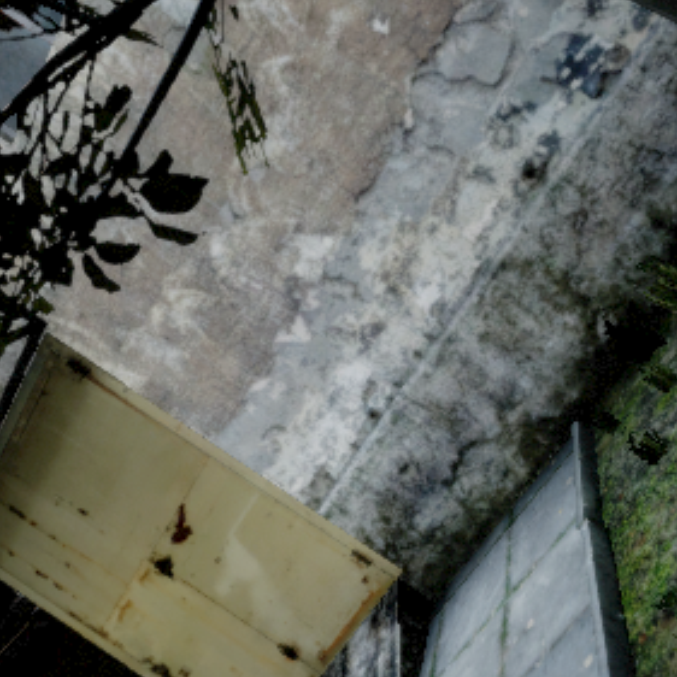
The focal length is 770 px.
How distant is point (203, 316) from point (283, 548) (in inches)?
91.4

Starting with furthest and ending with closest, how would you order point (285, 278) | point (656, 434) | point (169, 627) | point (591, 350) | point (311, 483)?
1. point (169, 627)
2. point (311, 483)
3. point (285, 278)
4. point (591, 350)
5. point (656, 434)

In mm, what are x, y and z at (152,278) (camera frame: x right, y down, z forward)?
(-1637, -530, 6839)

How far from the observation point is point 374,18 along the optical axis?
5796mm

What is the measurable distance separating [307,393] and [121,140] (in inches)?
105

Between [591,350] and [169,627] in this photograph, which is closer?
[591,350]

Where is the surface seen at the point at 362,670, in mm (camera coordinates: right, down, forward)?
(217, 2931, 6781)

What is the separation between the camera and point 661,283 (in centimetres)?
563

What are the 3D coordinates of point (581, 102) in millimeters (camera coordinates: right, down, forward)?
(1784, -1725, 5629)

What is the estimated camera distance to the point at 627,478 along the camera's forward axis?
15.7 feet

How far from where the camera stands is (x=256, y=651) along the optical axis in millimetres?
7716

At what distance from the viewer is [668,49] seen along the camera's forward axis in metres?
5.40

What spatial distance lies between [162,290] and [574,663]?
178 inches

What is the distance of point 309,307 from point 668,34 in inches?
133

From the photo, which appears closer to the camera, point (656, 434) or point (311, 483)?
point (656, 434)

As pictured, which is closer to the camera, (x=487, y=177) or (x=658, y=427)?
(x=658, y=427)

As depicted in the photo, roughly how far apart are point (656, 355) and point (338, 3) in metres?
3.54

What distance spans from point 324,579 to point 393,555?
0.74 meters

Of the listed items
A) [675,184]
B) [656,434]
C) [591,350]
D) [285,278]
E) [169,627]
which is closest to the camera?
[656,434]

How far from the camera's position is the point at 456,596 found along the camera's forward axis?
6593 millimetres

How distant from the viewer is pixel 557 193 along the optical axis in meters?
5.85

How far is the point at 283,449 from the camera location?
703 centimetres

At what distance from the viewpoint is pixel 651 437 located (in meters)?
4.56
